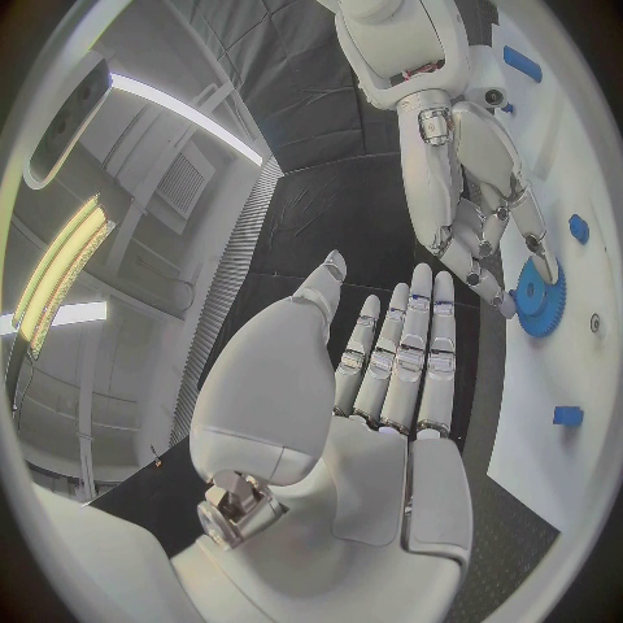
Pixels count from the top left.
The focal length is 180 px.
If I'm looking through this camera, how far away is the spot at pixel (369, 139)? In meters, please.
Approximately 0.890 meters.
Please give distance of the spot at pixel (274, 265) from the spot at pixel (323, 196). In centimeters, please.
Approximately 46.6 centimeters.
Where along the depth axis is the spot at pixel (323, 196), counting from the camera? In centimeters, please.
Close to 100.9 centimeters.
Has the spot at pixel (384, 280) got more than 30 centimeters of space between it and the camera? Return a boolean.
True
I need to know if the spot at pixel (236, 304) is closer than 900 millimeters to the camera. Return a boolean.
False
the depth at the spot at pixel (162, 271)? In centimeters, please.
It's roughly 140.3 centimeters from the lens.
